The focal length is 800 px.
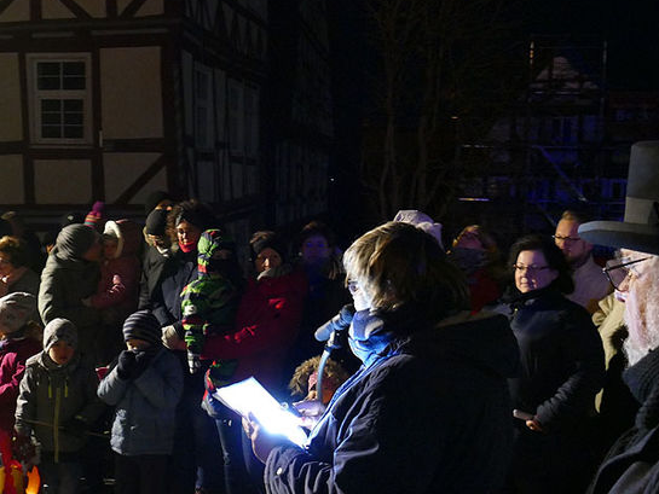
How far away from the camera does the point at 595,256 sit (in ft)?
21.8

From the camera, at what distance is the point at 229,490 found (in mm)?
5466

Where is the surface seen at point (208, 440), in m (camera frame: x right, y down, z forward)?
(-0.92, 1.47, 5.98)

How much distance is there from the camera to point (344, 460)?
2.06 meters

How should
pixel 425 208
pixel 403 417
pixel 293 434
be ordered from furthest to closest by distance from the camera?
1. pixel 425 208
2. pixel 293 434
3. pixel 403 417

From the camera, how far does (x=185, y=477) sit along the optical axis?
6114 millimetres

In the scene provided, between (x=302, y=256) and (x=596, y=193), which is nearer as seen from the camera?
(x=302, y=256)

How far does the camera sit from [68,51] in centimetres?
1276

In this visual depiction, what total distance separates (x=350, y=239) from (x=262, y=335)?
73.9 feet

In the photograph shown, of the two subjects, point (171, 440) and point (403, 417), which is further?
point (171, 440)

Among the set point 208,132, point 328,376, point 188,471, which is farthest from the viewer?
point 208,132

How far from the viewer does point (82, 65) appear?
42.2ft

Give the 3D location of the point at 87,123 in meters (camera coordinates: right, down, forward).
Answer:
(-3.93, -2.00, 12.89)

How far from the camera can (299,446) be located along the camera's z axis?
2389 millimetres

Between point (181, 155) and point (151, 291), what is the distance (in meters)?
6.72

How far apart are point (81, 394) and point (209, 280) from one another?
3.71 ft

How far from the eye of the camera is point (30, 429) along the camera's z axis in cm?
507

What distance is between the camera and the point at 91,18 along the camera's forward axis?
41.4ft

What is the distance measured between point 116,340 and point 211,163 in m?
8.02

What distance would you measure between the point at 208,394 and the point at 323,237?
1860 millimetres

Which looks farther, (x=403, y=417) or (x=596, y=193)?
(x=596, y=193)

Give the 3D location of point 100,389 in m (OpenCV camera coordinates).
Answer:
(-1.43, 0.89, 4.88)

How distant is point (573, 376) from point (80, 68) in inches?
418
